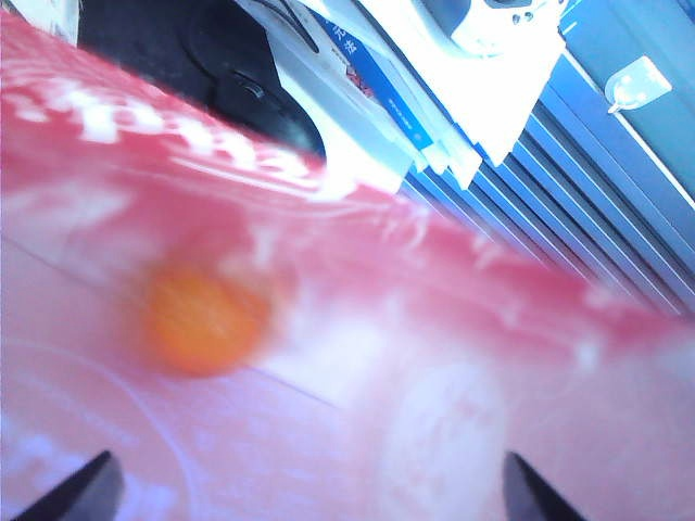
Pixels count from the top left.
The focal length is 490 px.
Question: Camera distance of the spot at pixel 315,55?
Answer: I'd say 49.9 cm.

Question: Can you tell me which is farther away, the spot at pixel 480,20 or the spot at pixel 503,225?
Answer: The more distant is the spot at pixel 503,225.

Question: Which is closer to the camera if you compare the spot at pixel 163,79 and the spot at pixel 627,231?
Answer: That's the spot at pixel 163,79.

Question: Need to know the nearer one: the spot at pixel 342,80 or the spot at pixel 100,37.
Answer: The spot at pixel 100,37 is nearer.

